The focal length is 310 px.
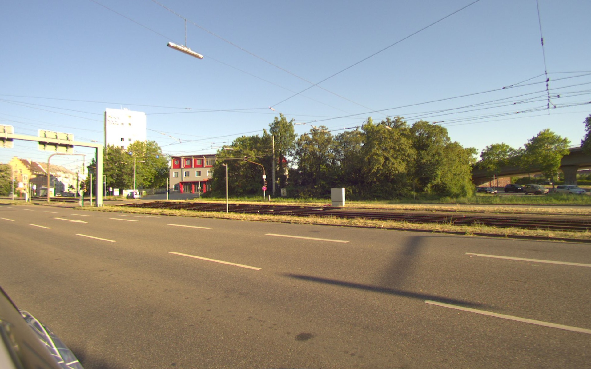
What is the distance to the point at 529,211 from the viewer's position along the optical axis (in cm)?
1805

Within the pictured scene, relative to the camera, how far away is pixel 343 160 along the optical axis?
49109 mm

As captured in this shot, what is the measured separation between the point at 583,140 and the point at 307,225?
72432mm

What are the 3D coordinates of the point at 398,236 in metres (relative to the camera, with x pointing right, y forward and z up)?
(3.33, 9.48, -1.61)

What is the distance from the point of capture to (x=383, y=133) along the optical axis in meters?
40.7

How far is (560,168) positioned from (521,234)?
79415 millimetres

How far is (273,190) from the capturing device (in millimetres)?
53846

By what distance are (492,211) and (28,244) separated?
22.5 metres

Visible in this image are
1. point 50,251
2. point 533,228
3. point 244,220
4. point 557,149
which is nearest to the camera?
point 50,251

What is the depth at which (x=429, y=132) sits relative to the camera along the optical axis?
41.2 meters

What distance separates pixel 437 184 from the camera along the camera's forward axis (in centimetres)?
4445

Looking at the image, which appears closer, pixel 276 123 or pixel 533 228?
pixel 533 228

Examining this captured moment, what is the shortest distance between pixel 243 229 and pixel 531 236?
9.42m

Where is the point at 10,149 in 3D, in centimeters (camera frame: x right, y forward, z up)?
(-2263, 2474, 269)

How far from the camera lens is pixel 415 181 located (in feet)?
153

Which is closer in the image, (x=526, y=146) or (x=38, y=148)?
(x=38, y=148)

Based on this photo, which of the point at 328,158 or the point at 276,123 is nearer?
the point at 328,158

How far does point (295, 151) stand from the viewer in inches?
2022

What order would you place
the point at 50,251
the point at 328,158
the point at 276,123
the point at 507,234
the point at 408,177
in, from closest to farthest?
the point at 50,251 < the point at 507,234 < the point at 408,177 < the point at 328,158 < the point at 276,123

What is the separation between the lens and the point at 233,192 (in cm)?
5665

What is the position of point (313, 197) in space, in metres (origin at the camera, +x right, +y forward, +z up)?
(3.35, 46.40, -2.04)

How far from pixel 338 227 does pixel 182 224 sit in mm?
7288

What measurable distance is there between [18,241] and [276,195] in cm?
4502
